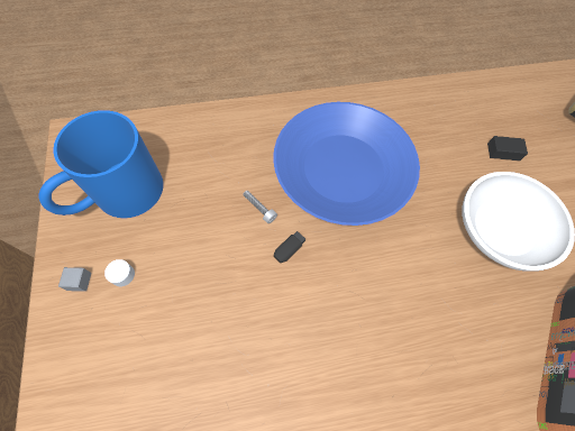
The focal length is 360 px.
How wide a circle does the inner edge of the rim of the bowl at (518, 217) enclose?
approx. 106 mm

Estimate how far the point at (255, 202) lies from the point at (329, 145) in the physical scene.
approx. 122 mm

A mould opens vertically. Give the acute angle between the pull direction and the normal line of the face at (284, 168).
approx. 32 deg

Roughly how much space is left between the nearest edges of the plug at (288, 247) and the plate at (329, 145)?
approx. 23 mm

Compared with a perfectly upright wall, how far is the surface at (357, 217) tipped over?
approx. 59 deg

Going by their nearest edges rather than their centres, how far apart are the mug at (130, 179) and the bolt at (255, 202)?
approx. 94 mm

